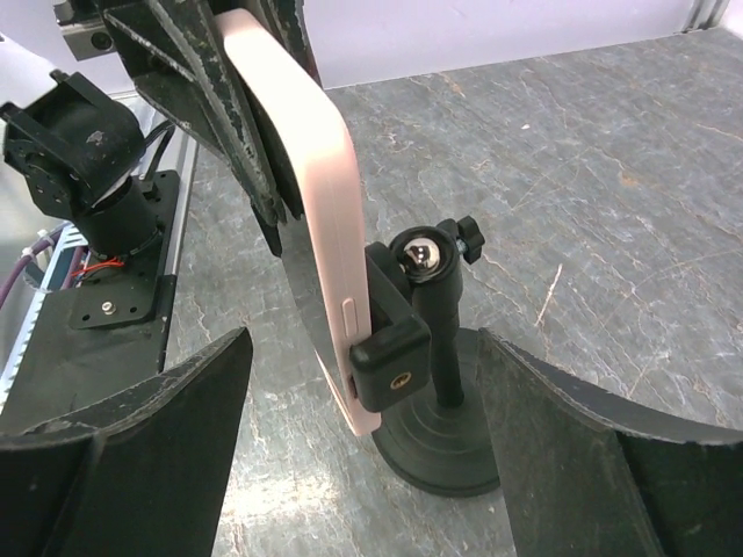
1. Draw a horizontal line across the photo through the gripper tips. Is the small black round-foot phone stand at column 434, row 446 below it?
yes
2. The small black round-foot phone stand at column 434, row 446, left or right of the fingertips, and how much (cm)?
4.2 right
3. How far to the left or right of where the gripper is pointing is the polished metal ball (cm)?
2.1 right
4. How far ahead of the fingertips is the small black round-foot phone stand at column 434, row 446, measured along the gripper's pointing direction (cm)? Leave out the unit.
2.2
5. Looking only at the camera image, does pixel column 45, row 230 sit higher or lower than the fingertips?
higher
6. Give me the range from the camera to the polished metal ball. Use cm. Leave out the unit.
16.6
